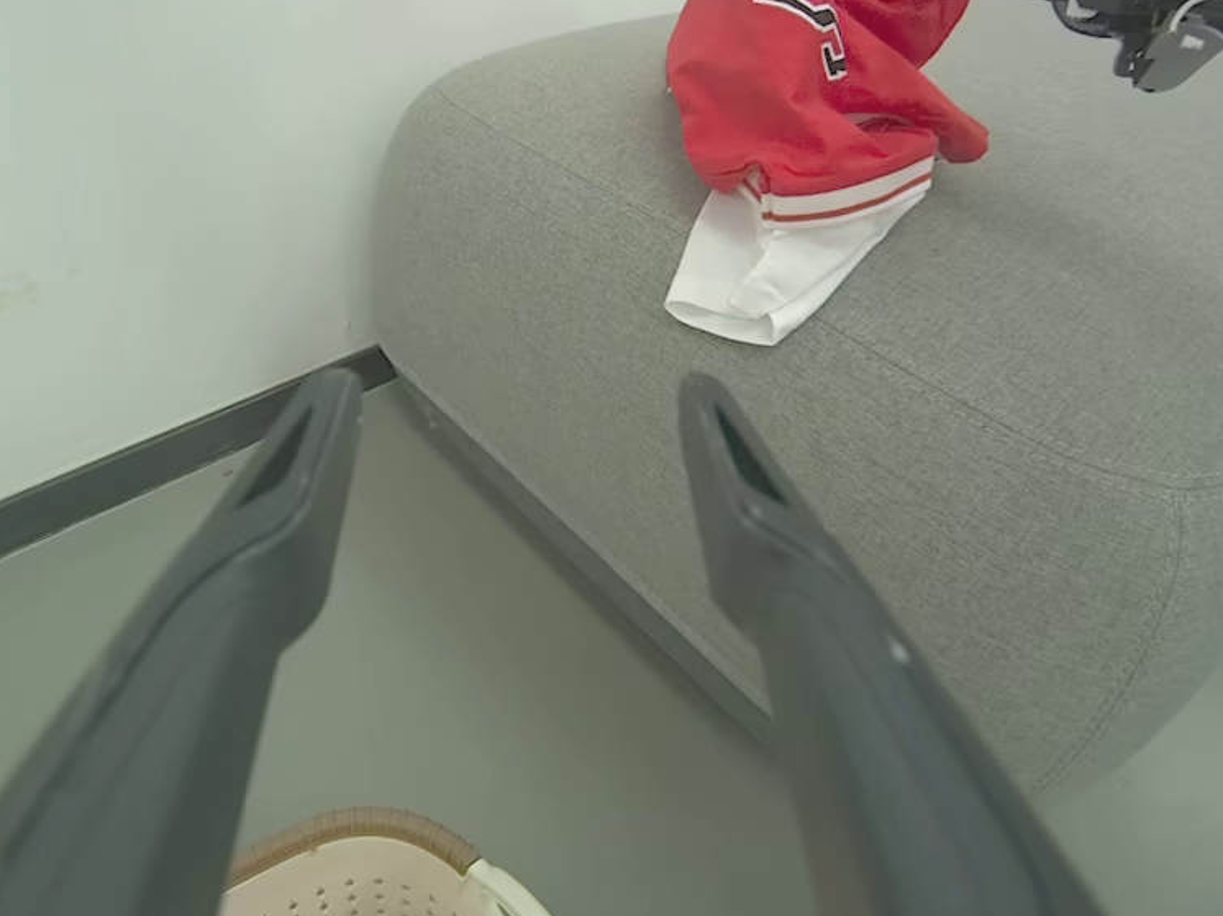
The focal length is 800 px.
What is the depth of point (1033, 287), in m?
0.386
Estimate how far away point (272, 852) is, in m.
0.345
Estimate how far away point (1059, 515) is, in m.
0.321
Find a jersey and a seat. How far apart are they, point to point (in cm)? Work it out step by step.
Jersey: pixel (804, 40), depth: about 36.8 cm
Seat: pixel (1097, 284), depth: about 38.8 cm
Gap across the image: about 19.0 cm
Depth gap = 38.8 - 36.8 = 2.0 cm
Total distance = sqrt(gap across the image^2 + depth gap^2) = sqrt(19.0^2 + 2.0^2) = 19.1 cm
